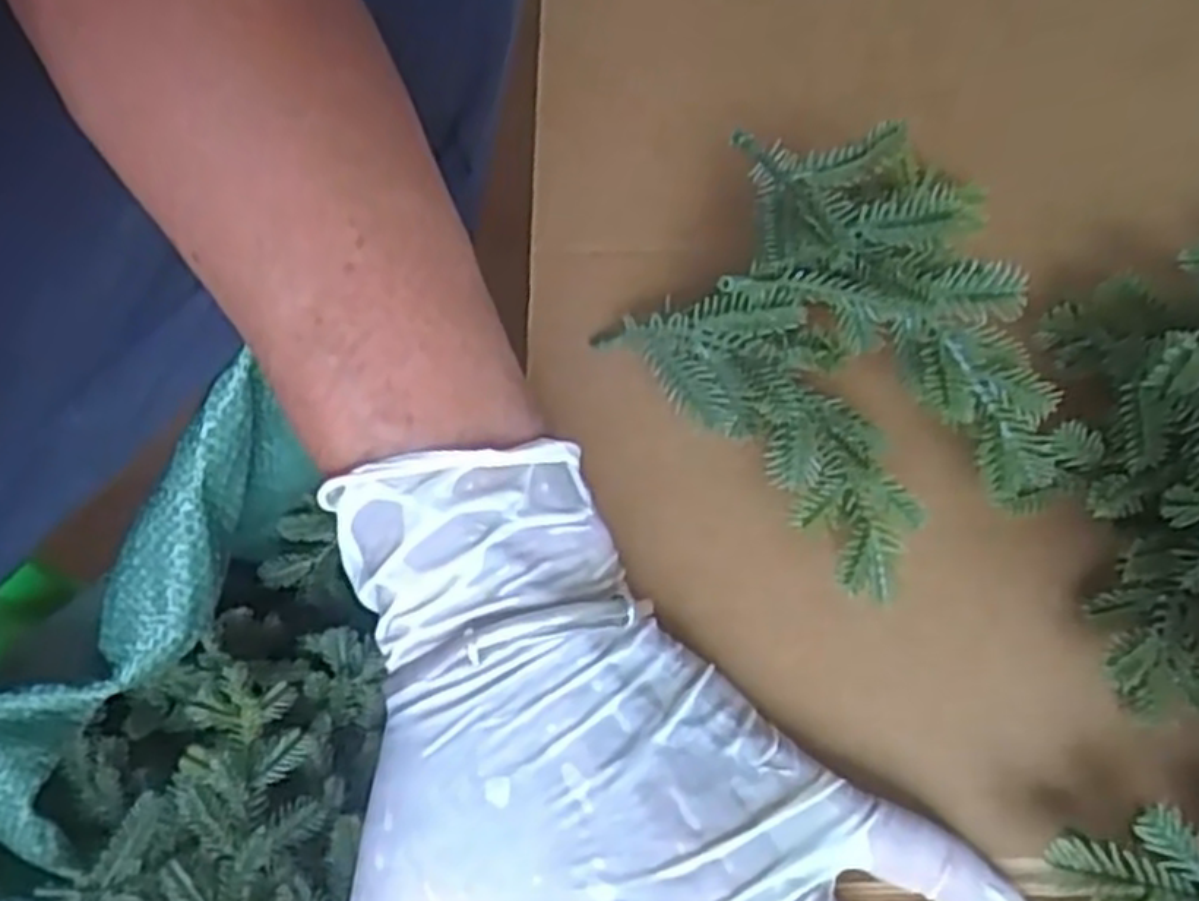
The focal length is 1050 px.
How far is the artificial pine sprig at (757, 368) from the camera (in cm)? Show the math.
Edges: (734, 136), (1060, 453)
Actual span ≈ 12.3 cm
Span in pixels = sqrt((1060 - 734)^2 + (453 - 136)^2) = 455 px
Depth = focal length * actual span / span in pixels = 1050 * 12.3 / 455 = 28.4 cm
